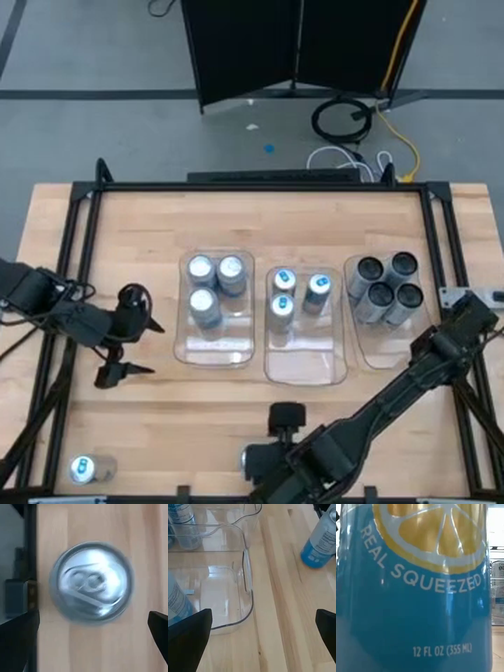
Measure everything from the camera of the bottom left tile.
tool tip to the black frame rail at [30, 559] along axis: 11.7 cm
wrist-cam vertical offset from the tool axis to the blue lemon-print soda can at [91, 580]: up by 2.5 cm
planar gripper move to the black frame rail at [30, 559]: left by 8.3 cm, up by 1.9 cm
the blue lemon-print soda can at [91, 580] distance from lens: 10.1 cm
